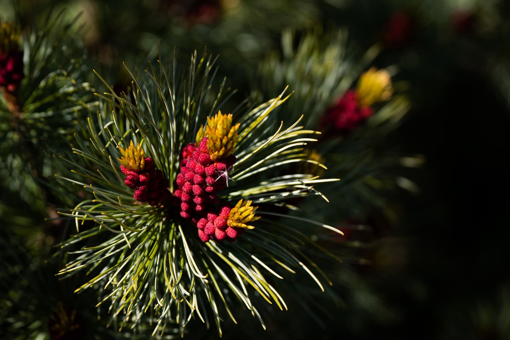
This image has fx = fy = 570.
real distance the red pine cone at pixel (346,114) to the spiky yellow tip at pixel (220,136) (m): 0.11
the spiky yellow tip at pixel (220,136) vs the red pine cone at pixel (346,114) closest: spiky yellow tip
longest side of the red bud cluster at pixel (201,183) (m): 0.03
